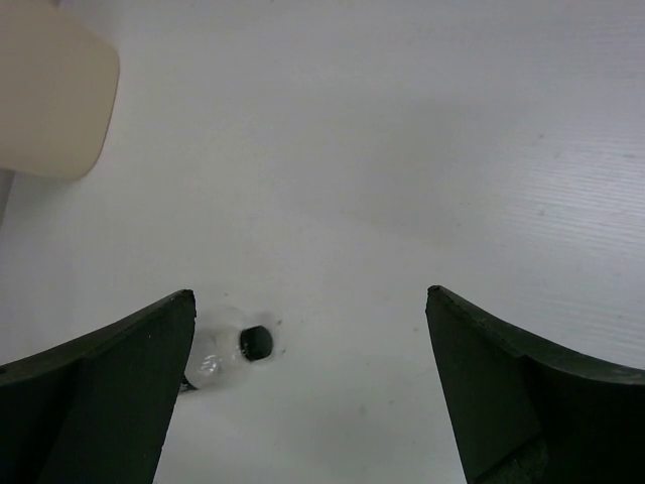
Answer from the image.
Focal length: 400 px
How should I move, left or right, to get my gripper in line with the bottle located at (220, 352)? Left
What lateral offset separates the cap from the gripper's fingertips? Left: 54 millimeters
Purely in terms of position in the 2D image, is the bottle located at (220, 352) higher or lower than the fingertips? Lower
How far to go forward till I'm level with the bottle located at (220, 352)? About 75 millimeters
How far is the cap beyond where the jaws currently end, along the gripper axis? About 79 millimeters
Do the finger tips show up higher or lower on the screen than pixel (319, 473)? Higher
